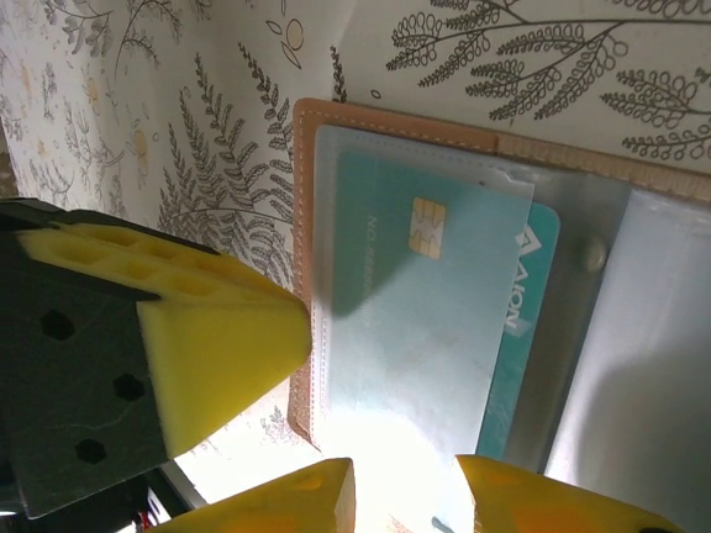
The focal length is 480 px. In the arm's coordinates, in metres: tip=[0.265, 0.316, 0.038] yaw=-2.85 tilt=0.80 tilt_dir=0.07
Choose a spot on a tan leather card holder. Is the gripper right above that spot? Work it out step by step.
Tan leather card holder: at (673, 358)
Where the gripper would land: (454, 446)
Error right in the picture: about 0.038 m
Error up in the picture: about 0.030 m
Picture right, in the arm's axes = (cos(yaw), sin(yaw)) = (cos(-2.85), sin(-2.85)) = (-0.958, -0.287)
Picture up, in the arm's axes = (-sin(yaw), cos(yaw)) = (0.287, -0.958)
Move = error right * picture right + error up * picture up = 0.038 * (-0.958, -0.287) + 0.030 * (0.287, -0.958) = (-0.028, -0.040) m
Target = tip + move = (0.265, 0.316) + (-0.028, -0.040) = (0.237, 0.276) m
Distance to move = sqrt((-0.028)^2 + (-0.040)^2) = 0.049 m
Lined up (within 0.02 m)? 0.049 >= 0.02, so no
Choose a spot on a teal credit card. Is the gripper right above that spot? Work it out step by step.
Teal credit card: at (426, 315)
Where the gripper would land: (454, 446)
Error right in the picture: about -0.007 m
Error up in the picture: about 0.028 m
Picture right, in the arm's axes = (cos(yaw), sin(yaw)) = (cos(-2.85), sin(-2.85)) = (-0.958, -0.287)
Picture up, in the arm's axes = (-sin(yaw), cos(yaw)) = (0.287, -0.958)
Move = error right * picture right + error up * picture up = -0.007 * (-0.958, -0.287) + 0.028 * (0.287, -0.958) = (0.015, -0.025) m
Target = tip + move = (0.265, 0.316) + (0.015, -0.025) = (0.280, 0.291) m
Distance to move = sqrt(0.015^2 + (-0.025)^2) = 0.029 m
Lined up (within 0.02 m)? 0.029 >= 0.02, so no
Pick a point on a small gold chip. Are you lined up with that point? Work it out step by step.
Small gold chip: at (428, 230)
Where the gripper would land: (454, 446)
Error right in the picture: about -0.006 m
Error up in the picture: about 0.046 m
Picture right, in the arm's axes = (cos(yaw), sin(yaw)) = (cos(-2.85), sin(-2.85)) = (-0.958, -0.287)
Picture up, in the arm's axes = (-sin(yaw), cos(yaw)) = (0.287, -0.958)
Move = error right * picture right + error up * picture up = -0.006 * (-0.958, -0.287) + 0.046 * (0.287, -0.958) = (0.019, -0.042) m
Target = tip + move = (0.265, 0.316) + (0.019, -0.042) = (0.284, 0.274) m
Distance to move = sqrt(0.019^2 + (-0.042)^2) = 0.046 m
Lined up (within 0.02 m)? 0.046 >= 0.02, so no
